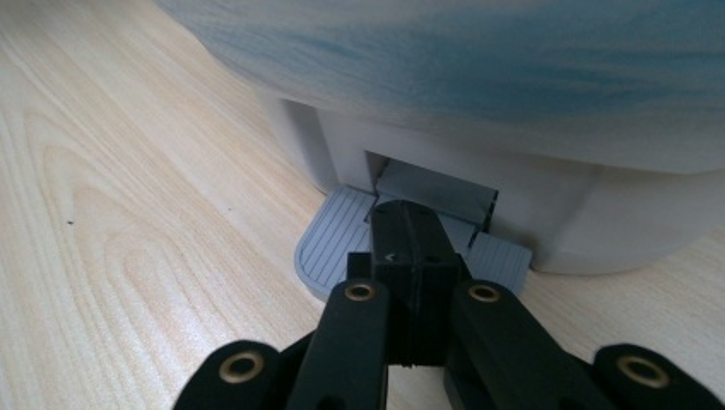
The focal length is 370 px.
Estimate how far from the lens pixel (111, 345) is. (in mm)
121mm

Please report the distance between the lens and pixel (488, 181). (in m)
0.092m

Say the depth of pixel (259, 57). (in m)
0.070m

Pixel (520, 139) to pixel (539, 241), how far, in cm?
5.2cm

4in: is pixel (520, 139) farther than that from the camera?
no

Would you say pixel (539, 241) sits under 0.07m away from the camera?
no

